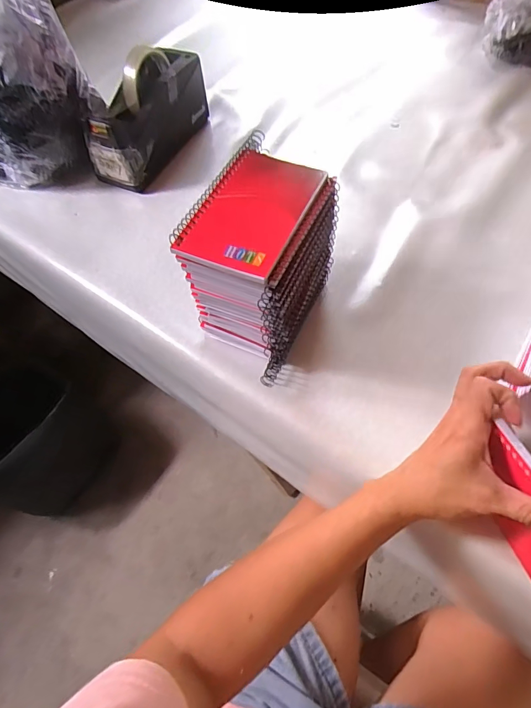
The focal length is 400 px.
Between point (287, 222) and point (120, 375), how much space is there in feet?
3.104

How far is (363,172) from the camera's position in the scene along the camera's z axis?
56.0 cm

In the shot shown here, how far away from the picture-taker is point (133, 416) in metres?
1.162

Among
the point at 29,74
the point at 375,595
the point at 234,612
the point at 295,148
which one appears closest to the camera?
the point at 234,612

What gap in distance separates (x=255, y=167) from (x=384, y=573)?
100.5 centimetres

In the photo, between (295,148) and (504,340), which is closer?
(504,340)

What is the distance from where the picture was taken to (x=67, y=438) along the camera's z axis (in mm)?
972

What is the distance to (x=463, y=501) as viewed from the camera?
0.286 meters

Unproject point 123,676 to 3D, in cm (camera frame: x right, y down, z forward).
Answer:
(-8.4, 18.9, 23.7)

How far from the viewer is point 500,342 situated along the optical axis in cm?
41.1

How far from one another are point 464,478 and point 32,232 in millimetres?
554

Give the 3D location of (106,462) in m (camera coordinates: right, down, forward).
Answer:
(-0.432, 0.295, 1.097)

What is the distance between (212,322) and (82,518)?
947mm

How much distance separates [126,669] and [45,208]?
53.1cm

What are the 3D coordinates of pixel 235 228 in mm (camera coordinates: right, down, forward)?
(-24, -98, 315)

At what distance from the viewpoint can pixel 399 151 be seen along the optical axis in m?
0.569

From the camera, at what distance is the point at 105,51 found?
2.154 ft

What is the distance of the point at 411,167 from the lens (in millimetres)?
548

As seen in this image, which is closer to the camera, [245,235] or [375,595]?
[245,235]

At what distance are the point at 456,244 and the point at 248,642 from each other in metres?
0.451

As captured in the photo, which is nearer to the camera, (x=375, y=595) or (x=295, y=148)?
(x=295, y=148)

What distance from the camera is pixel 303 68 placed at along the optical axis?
71.8 cm

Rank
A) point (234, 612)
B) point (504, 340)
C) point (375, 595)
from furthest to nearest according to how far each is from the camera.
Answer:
point (375, 595) → point (504, 340) → point (234, 612)
